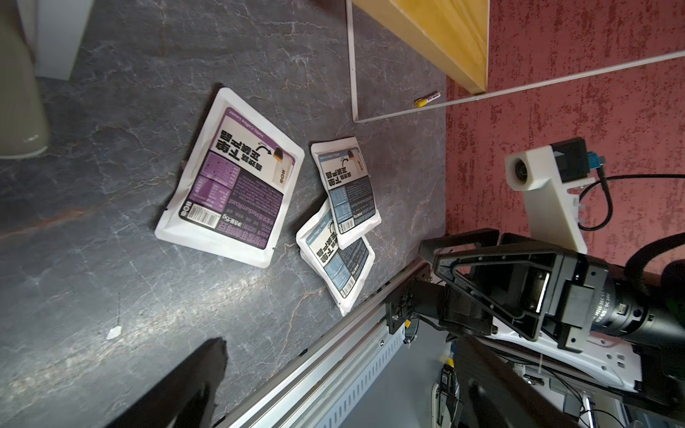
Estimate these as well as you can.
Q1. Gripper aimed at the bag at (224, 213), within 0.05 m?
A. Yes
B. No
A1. B

